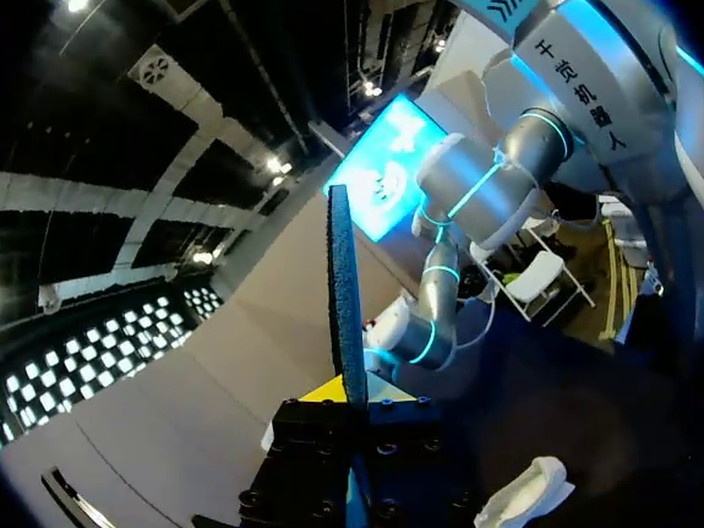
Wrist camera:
Q1. Find the distance between the spot at column 486, row 200 and the camera.
A1. 33 cm

Q2. In this picture, how far from the camera is the spot at column 249, row 422?
A2. 205 cm

Q3. The spot at column 405, row 288 is how far from the camera?
A3. 236 cm

